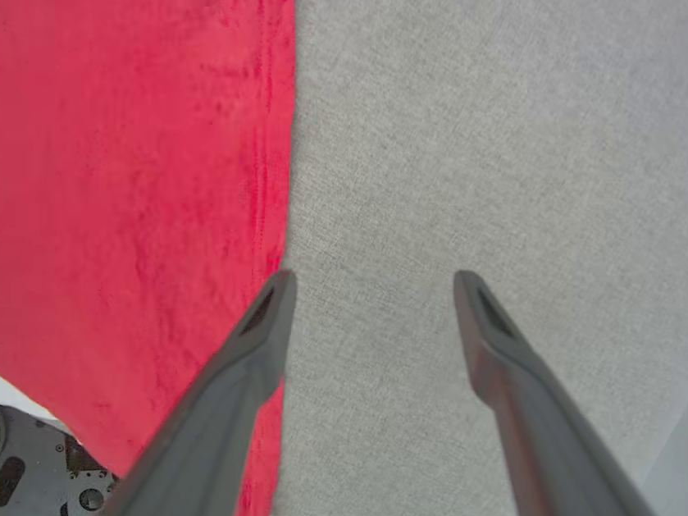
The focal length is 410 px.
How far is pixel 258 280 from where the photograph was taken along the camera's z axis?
218mm

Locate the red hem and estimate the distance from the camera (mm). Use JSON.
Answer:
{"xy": [275, 132], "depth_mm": 217}

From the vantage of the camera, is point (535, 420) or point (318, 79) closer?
point (535, 420)

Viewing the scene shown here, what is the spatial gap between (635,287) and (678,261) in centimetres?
3.9

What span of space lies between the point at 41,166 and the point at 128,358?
11.0 centimetres

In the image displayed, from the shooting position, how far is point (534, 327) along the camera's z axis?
0.792ft

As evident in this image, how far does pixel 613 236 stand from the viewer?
244 millimetres

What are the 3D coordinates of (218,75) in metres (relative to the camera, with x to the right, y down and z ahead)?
(-0.066, -0.096, 0.214)

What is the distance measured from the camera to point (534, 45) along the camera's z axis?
23.3 cm

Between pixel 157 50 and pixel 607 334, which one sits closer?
pixel 157 50

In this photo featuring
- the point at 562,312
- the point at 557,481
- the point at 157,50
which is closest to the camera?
the point at 557,481

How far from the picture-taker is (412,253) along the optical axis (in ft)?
0.757

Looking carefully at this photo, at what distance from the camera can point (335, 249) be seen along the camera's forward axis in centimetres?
22.7

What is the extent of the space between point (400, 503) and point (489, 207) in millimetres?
191

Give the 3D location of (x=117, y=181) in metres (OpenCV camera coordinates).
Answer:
(-0.119, -0.040, 0.217)

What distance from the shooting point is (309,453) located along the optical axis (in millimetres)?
241

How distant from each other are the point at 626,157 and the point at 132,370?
32.2 centimetres

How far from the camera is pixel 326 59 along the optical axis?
0.220m
